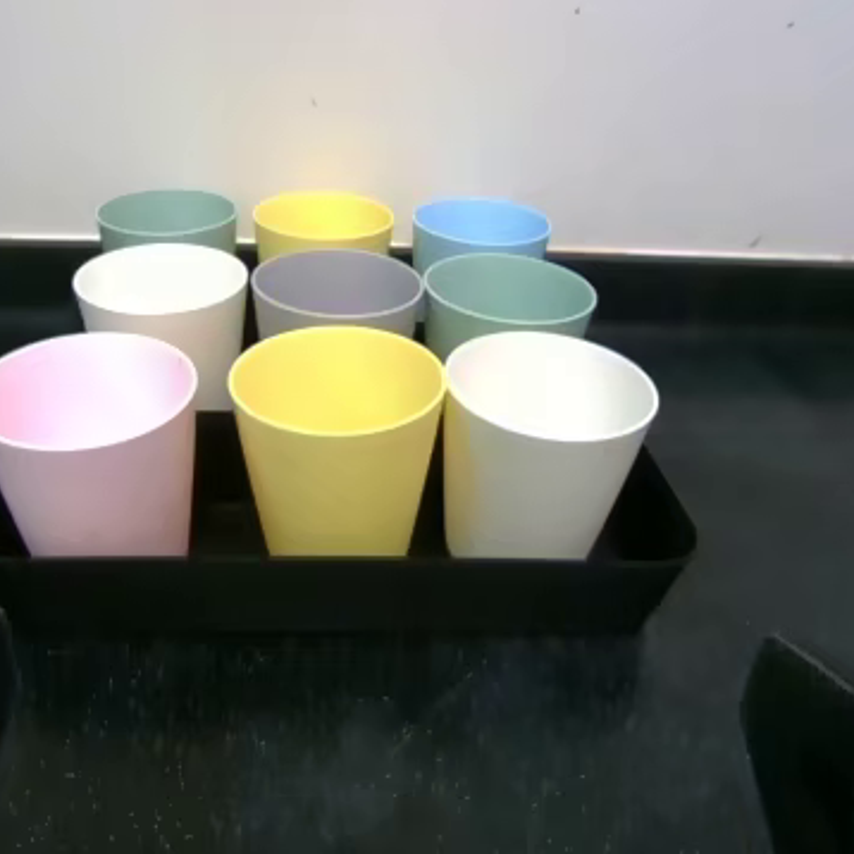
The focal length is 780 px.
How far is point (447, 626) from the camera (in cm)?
29.0
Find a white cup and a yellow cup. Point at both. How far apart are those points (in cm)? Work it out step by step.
White cup: at (554, 399), depth ≈ 30.7 cm
Yellow cup: at (337, 387), depth ≈ 30.2 cm
Gap in the image plane ≈ 8.6 cm
Depth gap = 30.7 - 30.2 = 0.5 cm
Straight-line distance = √(gap in the image plane² + depth gap²) = √(8.6² + 0.5²) = 8.6 cm
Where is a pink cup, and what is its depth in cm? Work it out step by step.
Pixel: (82, 421)
Edges: (82, 335), (82, 554)
Size in the image = 554 - 335 = 219 px
Physical size ≈ 8.3 cm
Depth = focal length · physical size / size in the image = 780 · 8.3 / 219 = 29.6 cm
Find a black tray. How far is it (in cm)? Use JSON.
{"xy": [225, 590], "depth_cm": 27.4}
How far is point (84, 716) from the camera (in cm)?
25.8
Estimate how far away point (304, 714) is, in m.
0.26
